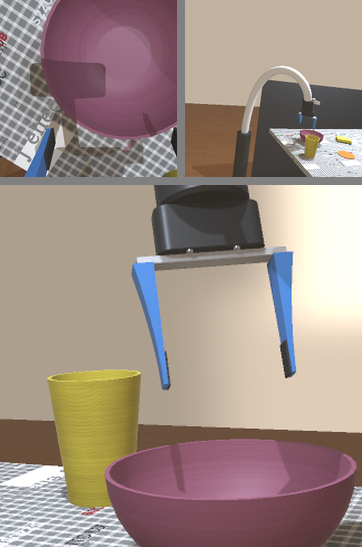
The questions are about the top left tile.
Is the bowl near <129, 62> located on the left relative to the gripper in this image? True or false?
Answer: false
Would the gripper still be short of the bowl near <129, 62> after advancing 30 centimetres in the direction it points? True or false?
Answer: false
